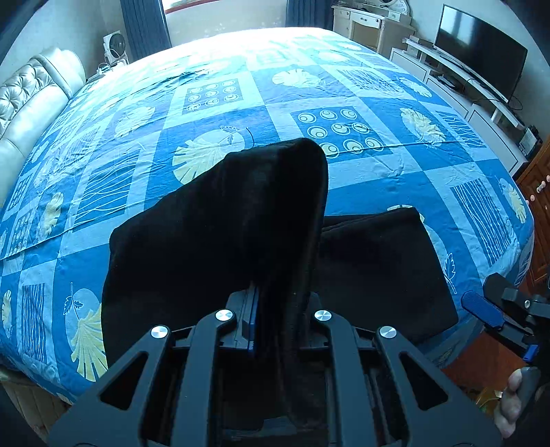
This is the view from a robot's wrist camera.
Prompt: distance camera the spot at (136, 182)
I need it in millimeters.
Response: 290 millimeters

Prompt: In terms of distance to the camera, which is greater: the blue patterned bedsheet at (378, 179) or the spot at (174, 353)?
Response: the blue patterned bedsheet at (378, 179)

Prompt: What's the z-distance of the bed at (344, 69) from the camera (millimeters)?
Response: 514 millimeters

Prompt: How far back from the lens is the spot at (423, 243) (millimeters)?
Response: 192 millimeters

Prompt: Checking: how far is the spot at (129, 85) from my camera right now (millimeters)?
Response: 583 millimeters

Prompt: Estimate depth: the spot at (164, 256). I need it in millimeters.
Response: 124 millimeters

